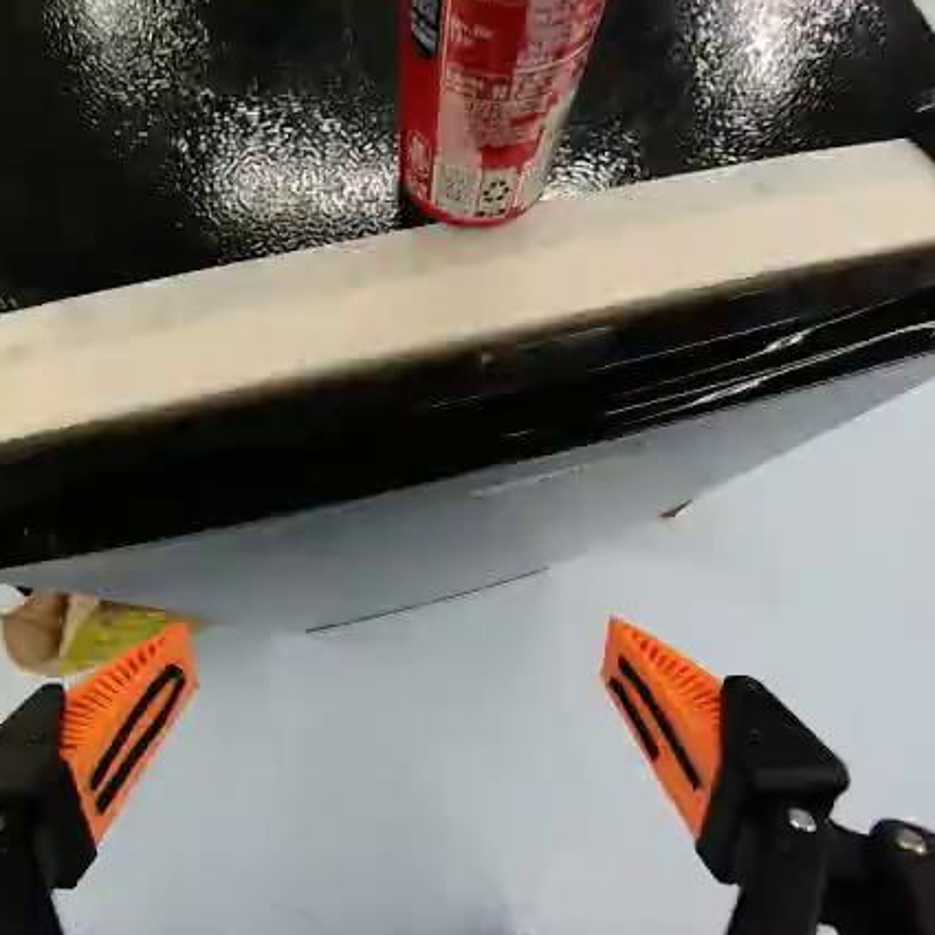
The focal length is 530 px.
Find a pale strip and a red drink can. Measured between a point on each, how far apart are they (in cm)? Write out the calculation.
Pale strip: at (284, 322), depth ≈ 19.2 cm
Red drink can: at (496, 42), depth ≈ 13.9 cm
Difference in the image plane ≈ 8.8 cm
Depth difference = 19.2 - 13.9 = 5.3 cm
Straight-line distance = √(difference in the image plane² + depth difference²) = √(8.8² + 5.3²) = 10.3 cm
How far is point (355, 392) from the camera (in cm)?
19.4
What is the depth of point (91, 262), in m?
0.201
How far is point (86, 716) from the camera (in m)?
0.131
